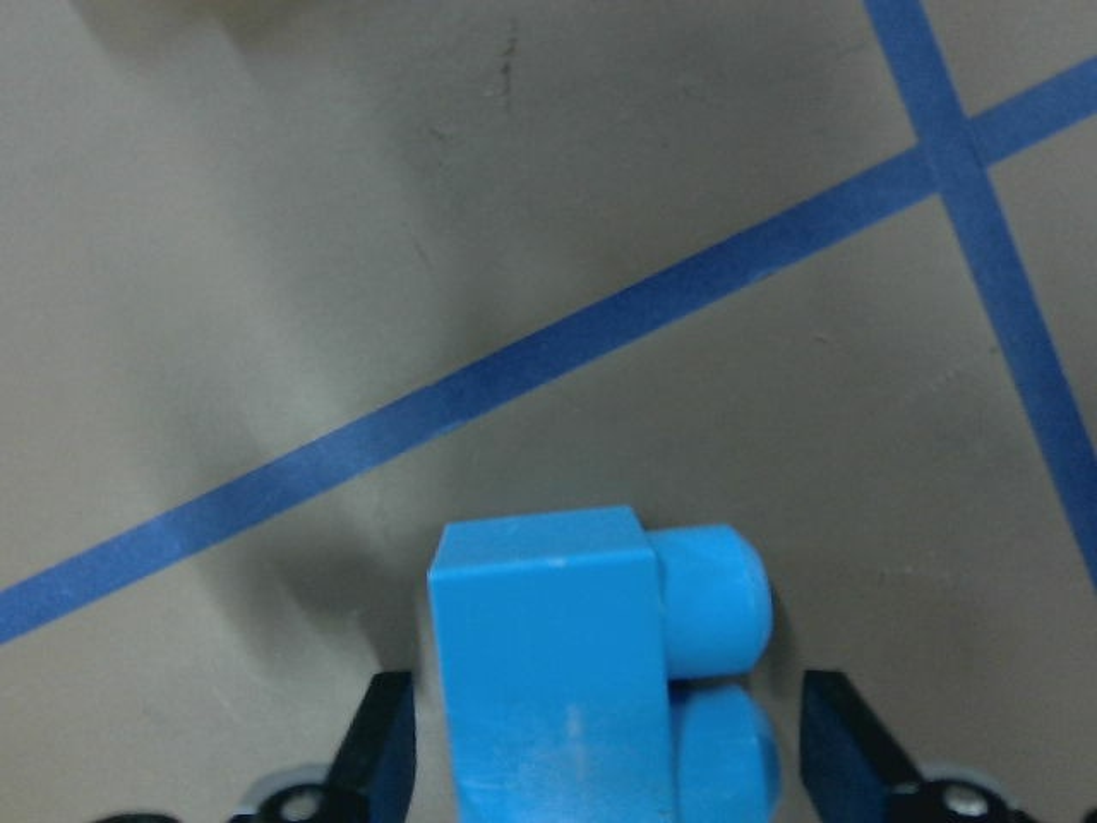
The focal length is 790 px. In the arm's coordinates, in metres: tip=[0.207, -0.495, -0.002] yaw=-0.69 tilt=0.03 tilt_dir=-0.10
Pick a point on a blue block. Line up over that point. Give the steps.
Blue block: at (569, 616)
Spot straight below the gripper: (614, 699)
Offset right in the picture: about -0.010 m
Offset up in the picture: about 0.028 m
Picture right, in the arm's axes = (cos(yaw), sin(yaw)) = (cos(-0.69), sin(-0.69)) = (0.771, -0.637)
Picture up, in the arm's axes = (-sin(yaw), cos(yaw)) = (0.637, 0.771)
Move = offset right * picture right + offset up * picture up = -0.010 * (0.771, -0.637) + 0.028 * (0.637, 0.771) = (0.010, 0.028) m
Target = tip + move = (0.207, -0.495) + (0.010, 0.028) = (0.217, -0.467) m
Length of the move = sqrt(0.010^2 + 0.028^2) = 0.030 m
Lined up already (within 0.02 m)? 0.030 >= 0.02, so no
